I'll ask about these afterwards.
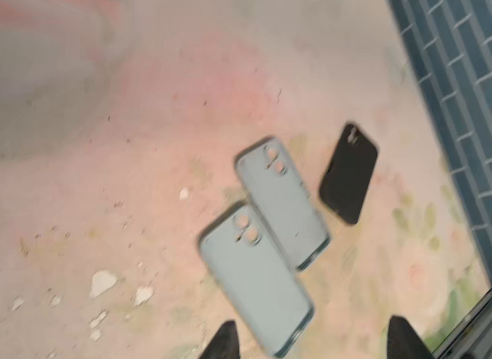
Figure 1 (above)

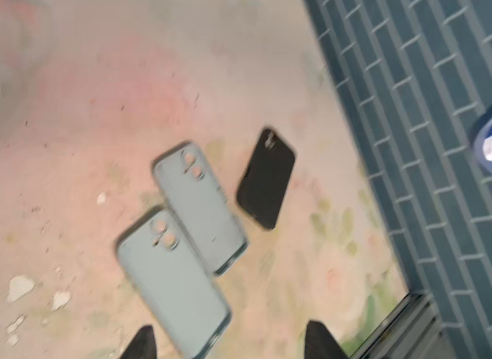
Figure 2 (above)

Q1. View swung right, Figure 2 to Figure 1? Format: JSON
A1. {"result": "no"}

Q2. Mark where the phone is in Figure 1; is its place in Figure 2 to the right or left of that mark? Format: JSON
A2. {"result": "left"}

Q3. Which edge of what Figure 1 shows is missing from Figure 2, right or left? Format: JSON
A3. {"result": "left"}

